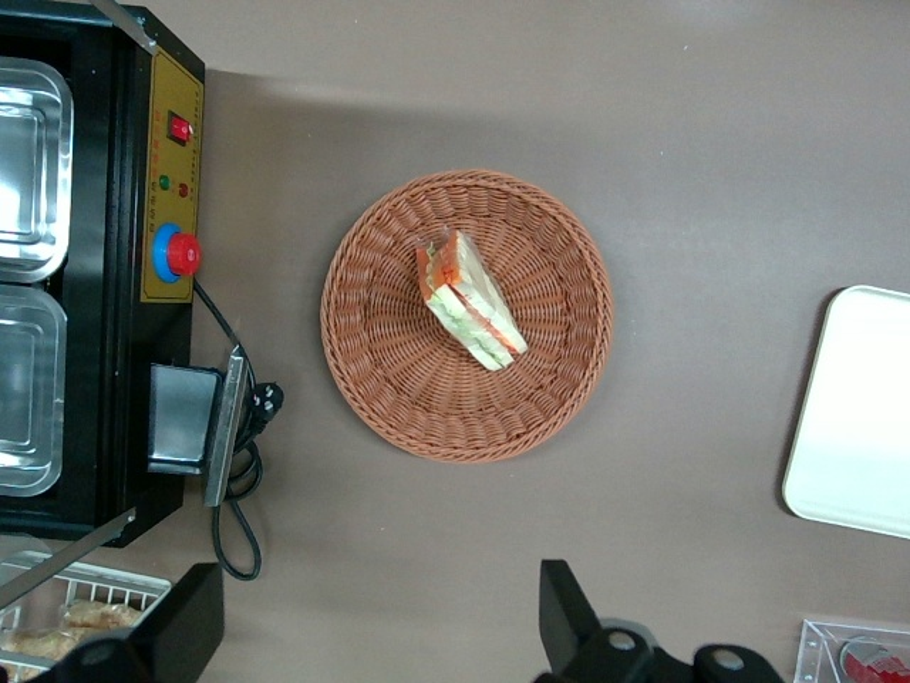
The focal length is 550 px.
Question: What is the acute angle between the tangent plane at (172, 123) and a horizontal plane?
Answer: Around 89 deg

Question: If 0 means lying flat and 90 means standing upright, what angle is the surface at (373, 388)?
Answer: Around 49 deg

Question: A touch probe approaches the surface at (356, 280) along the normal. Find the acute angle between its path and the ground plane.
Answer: Around 37 deg

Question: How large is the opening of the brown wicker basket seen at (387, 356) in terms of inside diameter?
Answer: Around 27 centimeters

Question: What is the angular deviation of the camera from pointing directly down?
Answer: Around 3 deg

